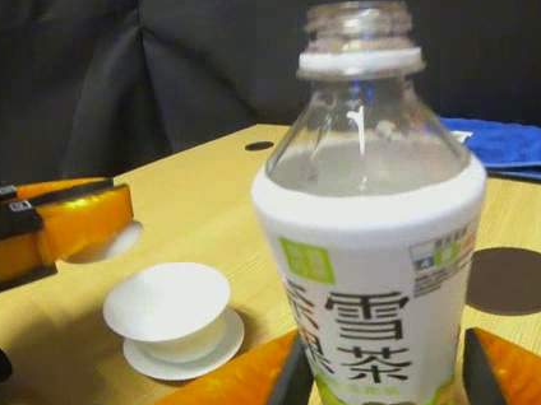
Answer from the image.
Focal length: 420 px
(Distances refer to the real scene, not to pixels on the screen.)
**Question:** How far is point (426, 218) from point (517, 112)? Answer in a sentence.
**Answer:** A string stretched from point (426, 218) to point (517, 112) would measure 48.4 centimetres.

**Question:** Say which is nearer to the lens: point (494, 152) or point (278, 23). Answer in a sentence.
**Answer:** Of point (494, 152) and point (278, 23), the shallower in depth is point (494, 152).

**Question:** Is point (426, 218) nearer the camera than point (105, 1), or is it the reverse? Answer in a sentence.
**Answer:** The nearer to the camera, of point (426, 218) and point (105, 1), is point (426, 218).

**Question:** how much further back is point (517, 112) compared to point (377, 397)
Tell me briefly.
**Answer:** The extra depth of point (517, 112) over point (377, 397) is 33.0 centimetres.

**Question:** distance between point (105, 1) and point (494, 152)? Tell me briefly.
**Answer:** Point (105, 1) and point (494, 152) sit about 83.0 centimetres from each other.

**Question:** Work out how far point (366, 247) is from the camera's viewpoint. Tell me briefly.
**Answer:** The distance from the camera to point (366, 247) is 8.2 centimetres.

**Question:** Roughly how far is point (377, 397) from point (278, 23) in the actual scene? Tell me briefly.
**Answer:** The Euclidean distance from point (377, 397) to point (278, 23) measures 66.5 centimetres.

